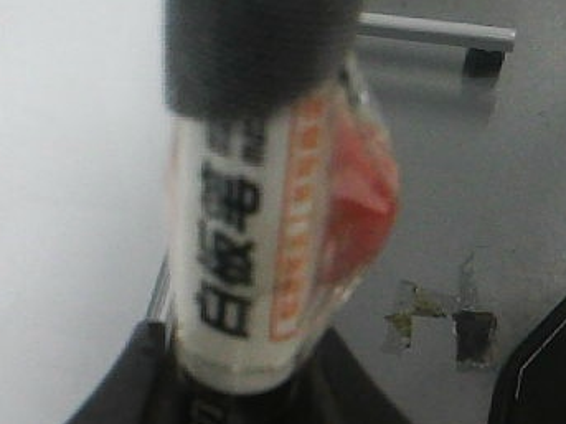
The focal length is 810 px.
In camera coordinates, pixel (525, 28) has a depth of 120.7 cm.
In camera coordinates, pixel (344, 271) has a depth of 8.8 cm.
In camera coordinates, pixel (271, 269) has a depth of 7.5 cm.
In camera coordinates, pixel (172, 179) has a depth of 7.6 cm.
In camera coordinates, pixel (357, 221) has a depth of 8.4 cm.
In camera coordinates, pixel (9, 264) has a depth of 34.1 cm.
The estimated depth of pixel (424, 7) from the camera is 124.8 cm.
